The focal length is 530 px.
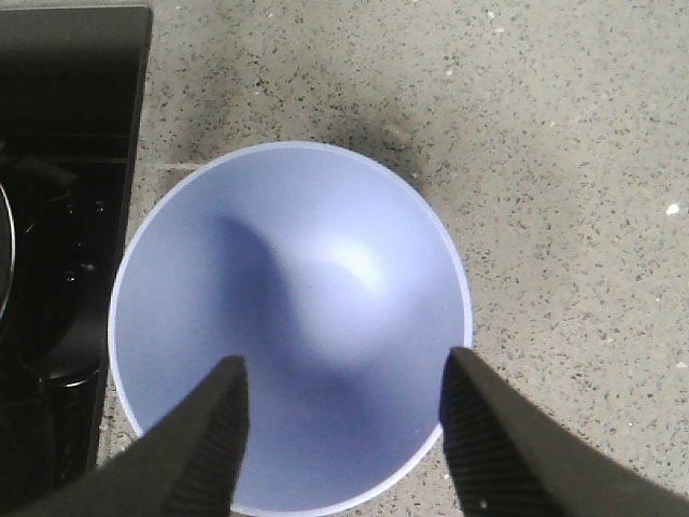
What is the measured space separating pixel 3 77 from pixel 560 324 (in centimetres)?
35.9

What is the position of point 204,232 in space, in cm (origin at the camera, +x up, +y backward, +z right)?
(0.7, -24.6, -6.8)

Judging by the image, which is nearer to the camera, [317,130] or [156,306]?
[156,306]

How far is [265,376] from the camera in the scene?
10.79 inches

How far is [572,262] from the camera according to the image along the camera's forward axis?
0.271 m

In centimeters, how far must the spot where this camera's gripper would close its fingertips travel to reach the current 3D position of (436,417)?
9.2

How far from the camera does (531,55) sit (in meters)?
0.293

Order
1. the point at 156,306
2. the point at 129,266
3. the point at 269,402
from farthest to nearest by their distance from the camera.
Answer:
the point at 269,402
the point at 156,306
the point at 129,266

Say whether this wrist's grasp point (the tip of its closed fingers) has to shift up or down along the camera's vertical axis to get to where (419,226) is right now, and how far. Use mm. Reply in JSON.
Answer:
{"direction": "up", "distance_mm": 40}

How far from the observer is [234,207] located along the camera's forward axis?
0.247m

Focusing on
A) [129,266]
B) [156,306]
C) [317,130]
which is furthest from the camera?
[317,130]

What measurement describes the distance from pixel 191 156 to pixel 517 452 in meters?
0.273

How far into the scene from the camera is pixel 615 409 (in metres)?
0.257

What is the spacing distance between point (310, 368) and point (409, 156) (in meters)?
0.126

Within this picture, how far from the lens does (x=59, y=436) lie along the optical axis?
0.944 feet

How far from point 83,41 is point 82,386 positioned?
0.680 ft

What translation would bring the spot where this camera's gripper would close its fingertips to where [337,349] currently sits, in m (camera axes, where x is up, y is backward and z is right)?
(-0.021, -0.154, -0.006)

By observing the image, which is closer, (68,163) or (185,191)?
(185,191)

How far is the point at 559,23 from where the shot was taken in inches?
11.59

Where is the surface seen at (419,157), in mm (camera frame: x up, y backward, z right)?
(49, -290, 39)

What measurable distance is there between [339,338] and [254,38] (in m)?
0.185

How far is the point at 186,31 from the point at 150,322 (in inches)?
7.26

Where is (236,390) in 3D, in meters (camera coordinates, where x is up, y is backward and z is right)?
(-0.028, -0.102, -0.022)

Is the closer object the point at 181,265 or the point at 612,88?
the point at 181,265

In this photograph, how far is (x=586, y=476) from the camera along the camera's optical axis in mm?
68

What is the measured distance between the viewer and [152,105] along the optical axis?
1.044ft

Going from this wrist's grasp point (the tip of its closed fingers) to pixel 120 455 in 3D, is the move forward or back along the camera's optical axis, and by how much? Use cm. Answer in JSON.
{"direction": "back", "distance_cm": 4.1}
